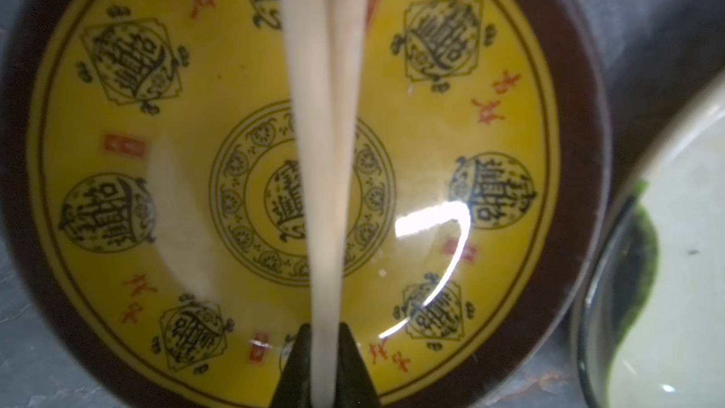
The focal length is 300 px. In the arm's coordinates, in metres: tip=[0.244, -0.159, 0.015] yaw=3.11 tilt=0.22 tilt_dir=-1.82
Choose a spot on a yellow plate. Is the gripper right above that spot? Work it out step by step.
Yellow plate: pixel (79, 171)
Where the gripper would land: (322, 335)
Error right in the picture ≈ -0.063 m
Error up in the picture ≈ 0.051 m
Picture right, in the arm's axes = (cos(yaw), sin(yaw)) = (cos(3.11), sin(3.11)) = (-1.000, 0.032)
Picture up, in the arm's axes = (-sin(yaw), cos(yaw)) = (-0.032, -1.000)
Move = error right × picture right + error up × picture up = -0.063 × (-1.000, 0.032) + 0.051 × (-0.032, -1.000) = (0.061, -0.053) m
Target = tip + move = (0.244, -0.159) + (0.061, -0.053) = (0.305, -0.212) m
Distance to move = √(0.061² + (-0.053)²) = 0.081 m
Lined up (within 0.02 m)? 0.081 ≥ 0.02, so no
